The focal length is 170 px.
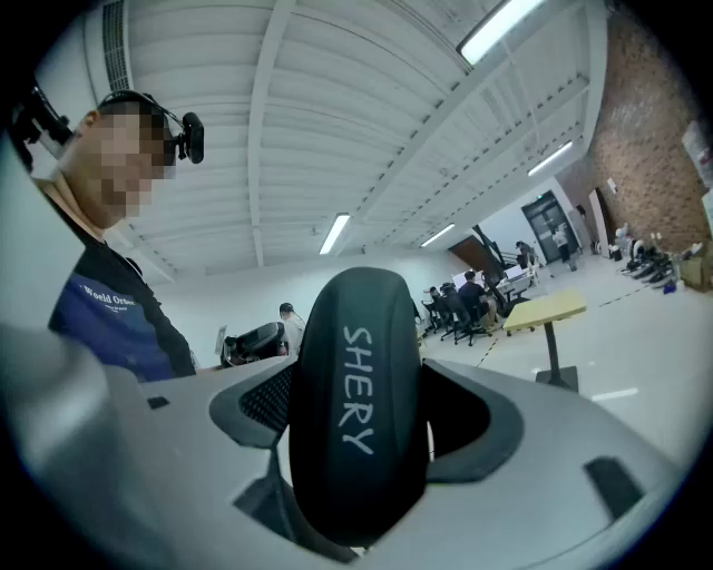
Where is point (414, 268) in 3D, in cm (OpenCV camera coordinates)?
(172.6, -38.0, 491.9)

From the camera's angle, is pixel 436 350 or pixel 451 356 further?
pixel 436 350

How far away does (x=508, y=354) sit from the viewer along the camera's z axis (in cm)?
158.3

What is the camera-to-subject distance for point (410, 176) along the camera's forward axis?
2.244m

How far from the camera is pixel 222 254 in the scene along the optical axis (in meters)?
2.515

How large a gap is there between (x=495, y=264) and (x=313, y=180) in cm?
725.9

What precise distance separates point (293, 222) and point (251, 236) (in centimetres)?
75.0

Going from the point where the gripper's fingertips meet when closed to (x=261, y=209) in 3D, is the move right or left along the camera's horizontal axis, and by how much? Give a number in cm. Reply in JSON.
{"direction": "left", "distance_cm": 129.3}

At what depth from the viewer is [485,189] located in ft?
10.135

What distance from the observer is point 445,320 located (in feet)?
10.387

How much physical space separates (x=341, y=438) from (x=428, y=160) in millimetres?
2807

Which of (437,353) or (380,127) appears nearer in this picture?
(380,127)

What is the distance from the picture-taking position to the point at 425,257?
208.16 inches

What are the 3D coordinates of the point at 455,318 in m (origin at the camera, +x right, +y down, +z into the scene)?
(1.759, 0.681, 2.760)

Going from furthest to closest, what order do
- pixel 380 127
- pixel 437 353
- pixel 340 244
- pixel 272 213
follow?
pixel 340 244
pixel 437 353
pixel 272 213
pixel 380 127

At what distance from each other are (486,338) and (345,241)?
3156mm

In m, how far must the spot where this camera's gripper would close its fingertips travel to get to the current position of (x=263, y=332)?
0.181

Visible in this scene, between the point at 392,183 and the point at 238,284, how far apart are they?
3208 mm

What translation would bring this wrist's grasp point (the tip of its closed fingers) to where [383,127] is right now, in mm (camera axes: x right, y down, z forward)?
(275, -1645, 1260)

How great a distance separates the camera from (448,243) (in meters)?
5.516

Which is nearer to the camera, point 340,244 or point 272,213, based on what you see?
point 272,213

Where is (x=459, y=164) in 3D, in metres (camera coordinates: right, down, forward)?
(1.632, -1.884, 2.133)

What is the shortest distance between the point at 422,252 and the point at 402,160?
3934 millimetres

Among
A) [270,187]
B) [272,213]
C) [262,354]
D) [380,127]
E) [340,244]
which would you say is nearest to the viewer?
[262,354]

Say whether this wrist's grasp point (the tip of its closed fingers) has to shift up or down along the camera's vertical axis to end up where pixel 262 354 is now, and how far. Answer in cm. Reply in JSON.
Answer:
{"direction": "down", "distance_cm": 6.0}

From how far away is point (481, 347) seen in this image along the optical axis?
7.021ft

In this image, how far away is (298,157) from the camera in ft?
4.801
